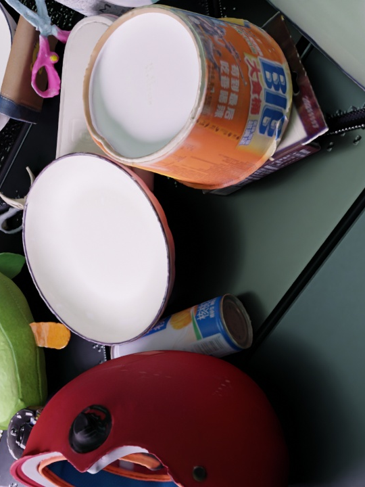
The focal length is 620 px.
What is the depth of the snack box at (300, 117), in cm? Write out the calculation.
Opposite edges: (281, 15), (217, 194)
True size: about 17.1 cm
Size in the image = sqrt((281 - 217)^2 + (194 - 15)^2) = 190 px
Distance from the camera = focal length * true size / size in the image = 620 * 17.1 / 190 = 55.8 cm
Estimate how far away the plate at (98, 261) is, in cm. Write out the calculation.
Opposite edges: (98, 154), (98, 344)
True size: about 18.7 cm
Size in the image = 344 - 154 = 190 px
Distance from the camera = focal length * true size / size in the image = 620 * 18.7 / 190 = 61.0 cm
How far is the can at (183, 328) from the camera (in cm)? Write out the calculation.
Opposite edges: (110, 358), (247, 312)
True size: about 13.9 cm
Size in the image = sqrt((247 - 110)^2 + (358 - 312)^2) = 145 px
Distance from the camera = focal length * true size / size in the image = 620 * 13.9 / 145 = 59.4 cm
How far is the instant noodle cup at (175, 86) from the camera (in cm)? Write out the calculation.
Opposite edges: (82, 94), (293, 94)
True size: about 17.4 cm
Size in the image = 293 - 82 = 211 px
Distance from the camera = focal length * true size / size in the image = 620 * 17.4 / 211 = 51.1 cm
